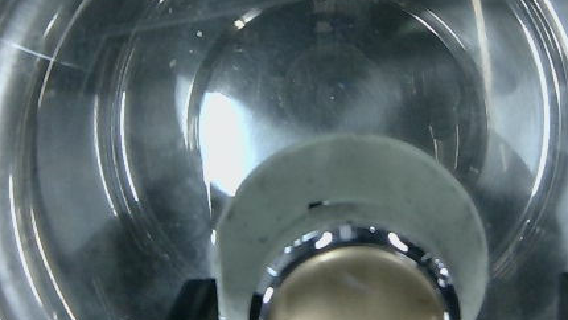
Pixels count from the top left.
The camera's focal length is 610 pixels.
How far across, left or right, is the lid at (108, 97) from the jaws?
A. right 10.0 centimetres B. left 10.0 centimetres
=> B. left 10.0 centimetres
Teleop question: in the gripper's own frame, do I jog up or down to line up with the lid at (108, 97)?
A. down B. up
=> B. up
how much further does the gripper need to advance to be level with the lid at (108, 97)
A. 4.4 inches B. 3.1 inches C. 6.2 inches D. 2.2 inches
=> B. 3.1 inches
